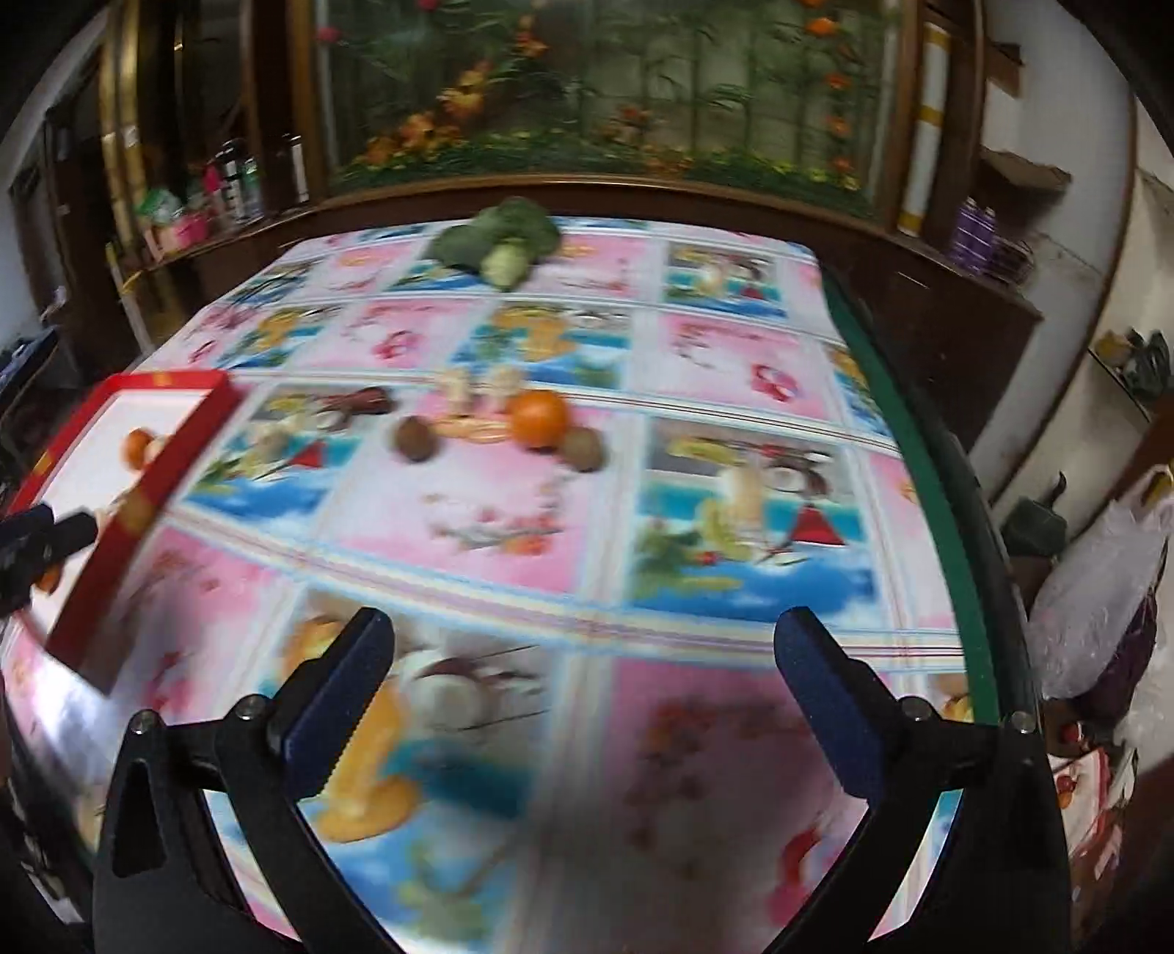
Question: Determine the physical width of the orange at pixel (540, 415).
Options: 0.031 m | 0.138 m | 0.293 m | 0.065 m
Answer: 0.031 m

Question: Report the depth value at the orange at pixel (540, 415).
Options: 0.127 m | 0.040 m | 0.226 m | 0.071 m
Answer: 0.226 m

